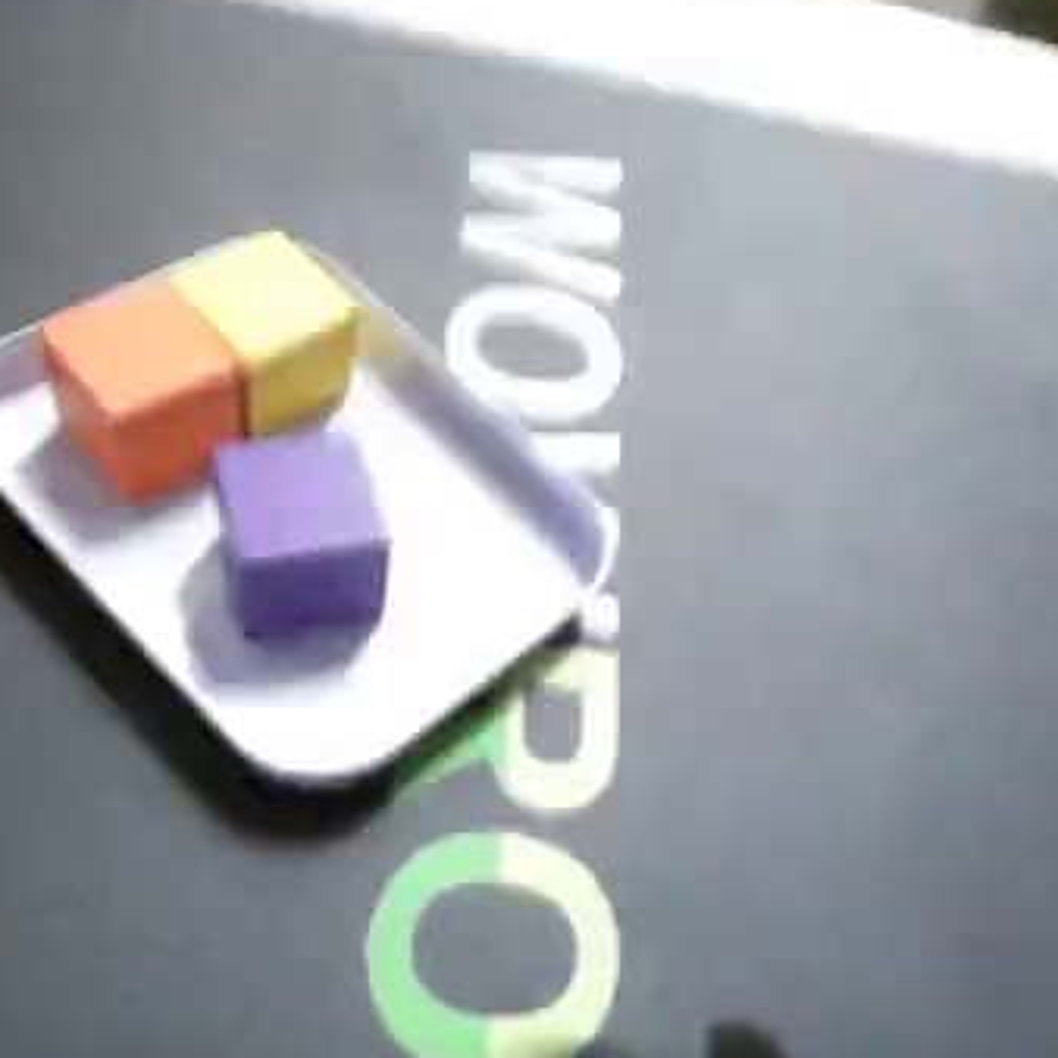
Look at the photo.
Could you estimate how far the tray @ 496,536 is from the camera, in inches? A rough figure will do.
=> 7
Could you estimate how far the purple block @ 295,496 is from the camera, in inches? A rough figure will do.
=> 6
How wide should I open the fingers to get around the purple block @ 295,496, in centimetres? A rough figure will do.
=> 2
